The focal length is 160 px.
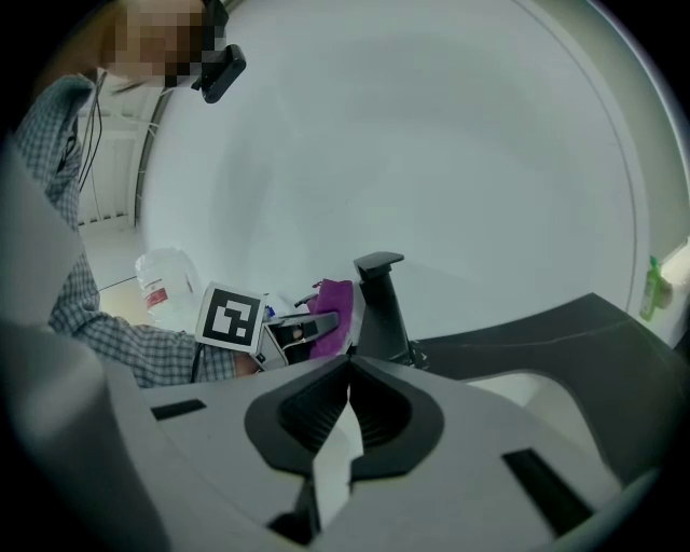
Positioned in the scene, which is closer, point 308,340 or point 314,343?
point 308,340

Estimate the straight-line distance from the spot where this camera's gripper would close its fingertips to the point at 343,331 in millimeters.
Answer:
161

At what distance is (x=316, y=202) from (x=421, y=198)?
0.603 ft

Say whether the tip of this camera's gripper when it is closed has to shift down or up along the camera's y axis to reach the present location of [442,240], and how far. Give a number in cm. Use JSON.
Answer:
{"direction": "up", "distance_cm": 10.8}

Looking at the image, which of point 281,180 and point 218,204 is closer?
point 281,180

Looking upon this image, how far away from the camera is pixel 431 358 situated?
239mm

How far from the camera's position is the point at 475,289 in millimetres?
227

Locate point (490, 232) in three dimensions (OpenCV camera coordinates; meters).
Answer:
(0.216, -0.067, 0.195)

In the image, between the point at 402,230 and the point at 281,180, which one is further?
the point at 281,180

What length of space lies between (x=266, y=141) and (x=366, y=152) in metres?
0.244

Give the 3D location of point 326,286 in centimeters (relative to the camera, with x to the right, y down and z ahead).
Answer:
(-3.3, 1.6, 26.1)

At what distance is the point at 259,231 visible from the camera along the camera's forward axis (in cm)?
36.4

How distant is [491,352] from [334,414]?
257mm

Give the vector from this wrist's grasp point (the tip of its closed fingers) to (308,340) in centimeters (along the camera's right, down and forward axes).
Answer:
(-4.5, 3.5, 10.5)

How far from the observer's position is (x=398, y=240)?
25.5 centimetres

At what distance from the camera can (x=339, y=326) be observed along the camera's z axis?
0.261m

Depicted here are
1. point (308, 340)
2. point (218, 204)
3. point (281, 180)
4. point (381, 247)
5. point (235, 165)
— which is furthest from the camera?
point (218, 204)

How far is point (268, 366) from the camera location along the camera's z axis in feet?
0.528

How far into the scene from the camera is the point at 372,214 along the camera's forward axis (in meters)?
0.258

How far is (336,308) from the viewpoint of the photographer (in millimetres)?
266

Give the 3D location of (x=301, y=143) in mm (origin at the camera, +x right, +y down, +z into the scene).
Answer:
(-90, -261, 263)

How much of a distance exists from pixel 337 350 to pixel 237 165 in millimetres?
507

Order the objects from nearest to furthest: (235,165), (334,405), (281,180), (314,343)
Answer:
(334,405) < (314,343) < (281,180) < (235,165)

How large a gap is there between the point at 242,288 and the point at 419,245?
1.650ft

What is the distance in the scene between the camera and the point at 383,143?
0.708 ft

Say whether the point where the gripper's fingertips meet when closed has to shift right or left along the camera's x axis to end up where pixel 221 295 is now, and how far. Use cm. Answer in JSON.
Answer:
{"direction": "left", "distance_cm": 12.6}

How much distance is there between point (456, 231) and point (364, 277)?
161mm
